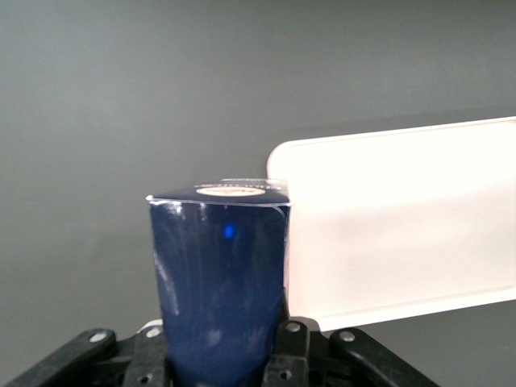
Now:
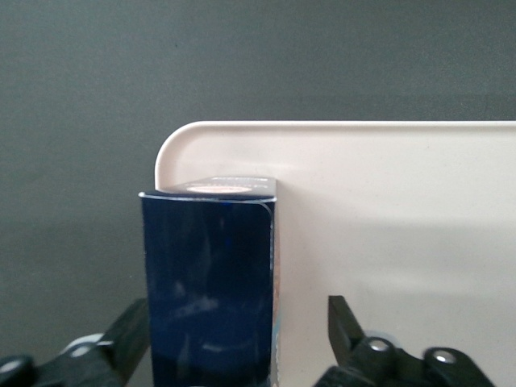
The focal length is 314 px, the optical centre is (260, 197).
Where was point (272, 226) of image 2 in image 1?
moved
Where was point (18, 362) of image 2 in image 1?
on the gripper
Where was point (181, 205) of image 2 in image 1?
moved
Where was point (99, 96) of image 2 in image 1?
[235, 136]
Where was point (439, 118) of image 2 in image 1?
[406, 127]
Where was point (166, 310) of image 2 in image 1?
moved
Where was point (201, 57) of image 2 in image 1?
[288, 110]
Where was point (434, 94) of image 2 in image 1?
[402, 116]
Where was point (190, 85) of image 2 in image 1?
[284, 124]
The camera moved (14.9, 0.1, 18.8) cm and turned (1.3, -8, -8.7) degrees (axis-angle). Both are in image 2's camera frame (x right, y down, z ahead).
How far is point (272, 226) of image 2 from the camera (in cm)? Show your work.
Match in image 1: it moved, so can't triangulate
Depth ≈ 9.3 cm
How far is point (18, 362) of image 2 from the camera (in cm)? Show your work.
Match in image 1: it moves with the camera, so can't triangulate
Depth ≈ 10.2 cm
